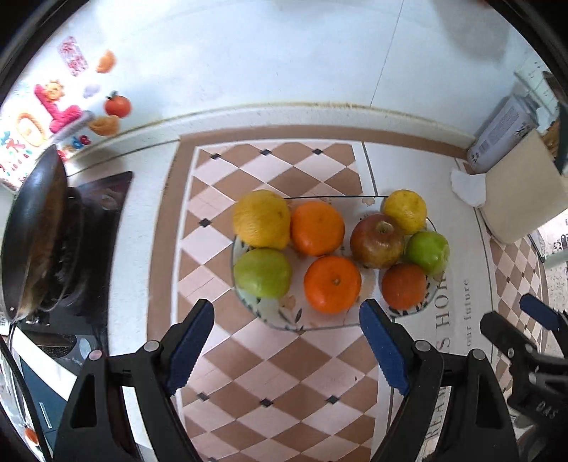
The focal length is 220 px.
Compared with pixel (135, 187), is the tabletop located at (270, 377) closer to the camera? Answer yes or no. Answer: yes
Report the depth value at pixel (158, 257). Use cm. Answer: Somewhere near 27.7 cm.
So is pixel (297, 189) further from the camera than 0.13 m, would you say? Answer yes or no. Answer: yes
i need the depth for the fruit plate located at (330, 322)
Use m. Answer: About 0.229 m from the camera.
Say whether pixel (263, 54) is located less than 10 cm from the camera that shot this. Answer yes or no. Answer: no
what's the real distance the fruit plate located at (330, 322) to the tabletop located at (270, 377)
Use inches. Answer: 4.0 in or so.
